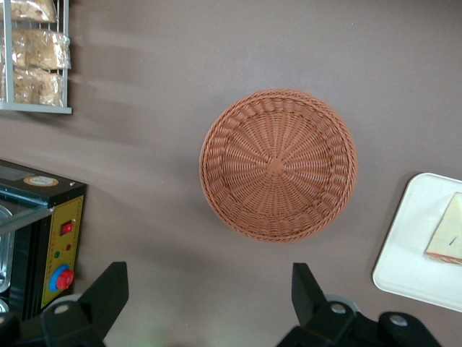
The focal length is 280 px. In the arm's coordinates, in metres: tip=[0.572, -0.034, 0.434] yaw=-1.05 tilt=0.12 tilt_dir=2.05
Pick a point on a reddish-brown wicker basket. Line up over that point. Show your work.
Reddish-brown wicker basket: pixel (278, 165)
Spot straight below the gripper: (249, 169)
Offset right in the picture ~ 0.058 m
Offset up in the picture ~ 0.008 m
Picture right, in the arm's axes = (cos(yaw), sin(yaw)) = (cos(-1.05), sin(-1.05)) = (0.498, -0.867)
Picture up, in the arm's axes = (-sin(yaw), cos(yaw)) = (0.867, 0.498)
Move = offset right * picture right + offset up * picture up = 0.058 * (0.498, -0.867) + 0.008 * (0.867, 0.498) = (0.036, -0.046) m
Goal = tip + move = (0.572, -0.034) + (0.036, -0.046) = (0.608, -0.080) m
Distance to move = sqrt(0.036**2 + (-0.046)**2) = 0.058 m
Lined up before the move (within 0.02 m)? 0.058 >= 0.02, so no
